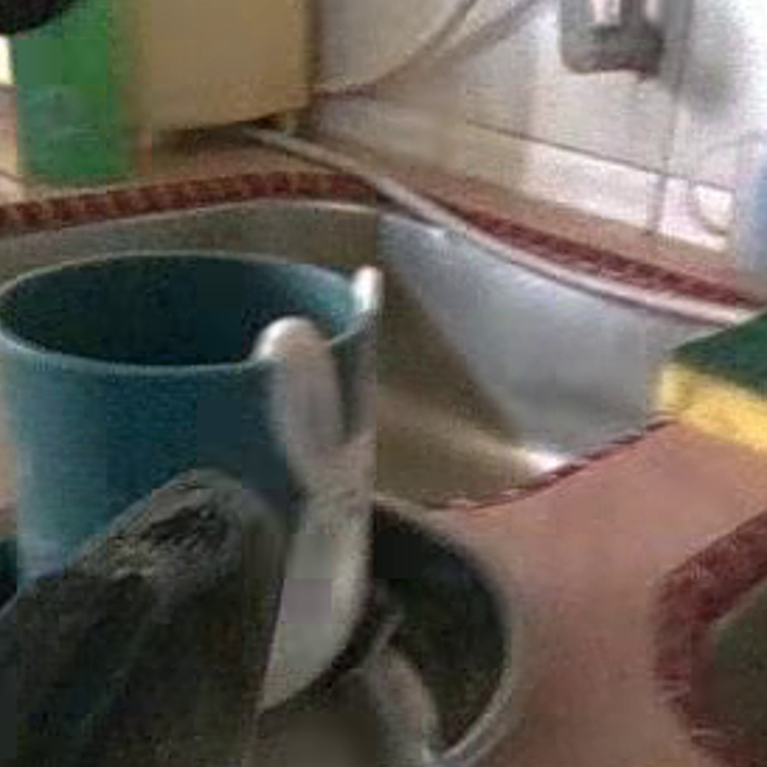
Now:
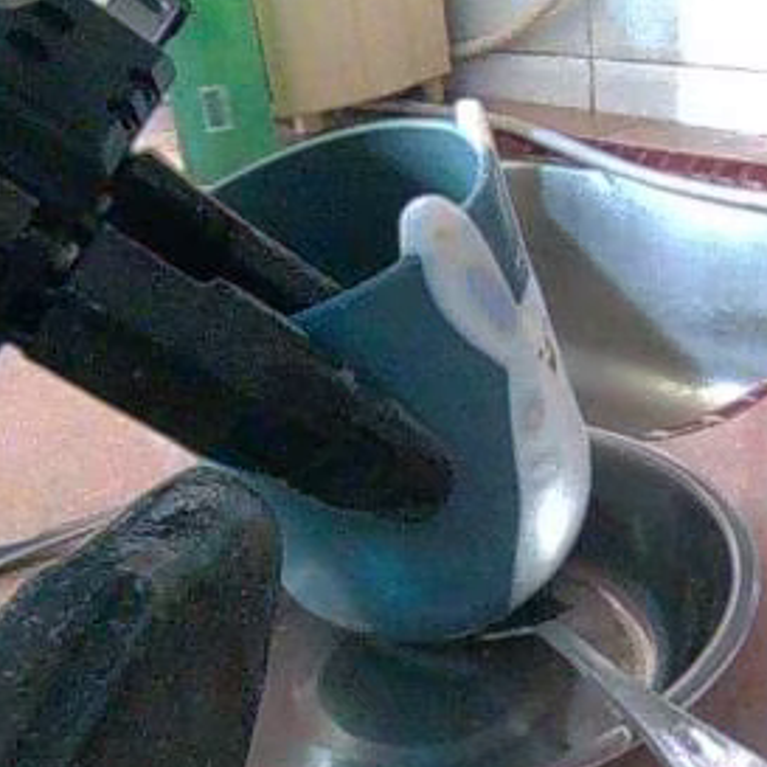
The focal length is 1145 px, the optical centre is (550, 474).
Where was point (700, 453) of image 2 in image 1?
[496, 526]
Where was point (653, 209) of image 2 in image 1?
[487, 273]
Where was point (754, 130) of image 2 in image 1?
[590, 211]
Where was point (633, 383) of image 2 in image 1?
[449, 433]
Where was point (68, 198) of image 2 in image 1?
moved
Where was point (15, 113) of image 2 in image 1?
moved
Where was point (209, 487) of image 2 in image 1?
on the gripper
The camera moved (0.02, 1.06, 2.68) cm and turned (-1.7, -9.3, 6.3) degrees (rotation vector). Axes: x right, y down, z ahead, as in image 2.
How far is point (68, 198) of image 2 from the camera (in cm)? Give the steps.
In image 1: it moved, so can't triangulate
Estimated depth: about 16.6 cm
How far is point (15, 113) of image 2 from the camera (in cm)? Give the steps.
In image 1: it moved, so can't triangulate
Estimated depth: about 15.9 cm
